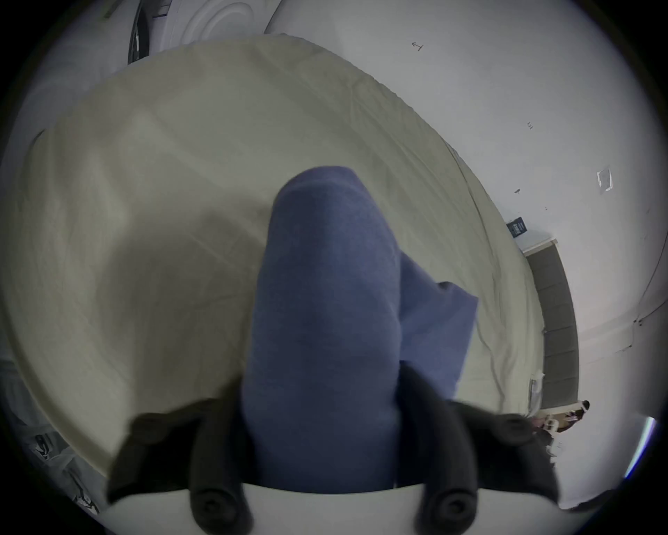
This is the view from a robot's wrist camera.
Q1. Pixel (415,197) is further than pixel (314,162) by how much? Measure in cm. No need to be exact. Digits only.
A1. 8

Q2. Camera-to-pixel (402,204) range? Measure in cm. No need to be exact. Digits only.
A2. 23

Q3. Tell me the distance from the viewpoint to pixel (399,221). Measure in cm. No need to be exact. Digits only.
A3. 22

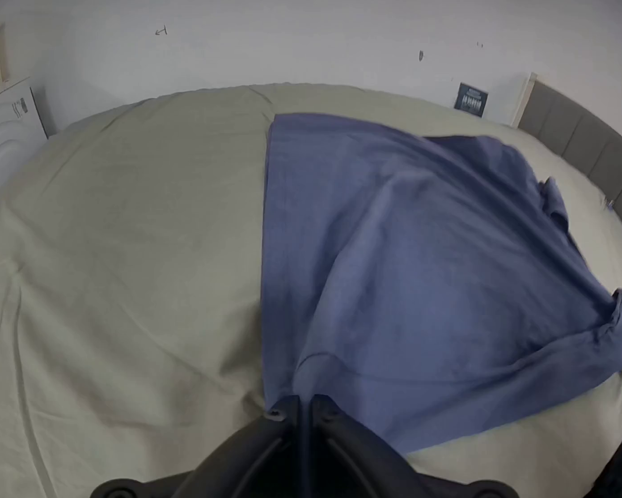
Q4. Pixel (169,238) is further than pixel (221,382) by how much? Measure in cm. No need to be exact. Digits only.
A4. 8

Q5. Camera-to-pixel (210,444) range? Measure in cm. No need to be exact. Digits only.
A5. 11

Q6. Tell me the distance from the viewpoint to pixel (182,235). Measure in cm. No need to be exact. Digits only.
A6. 22

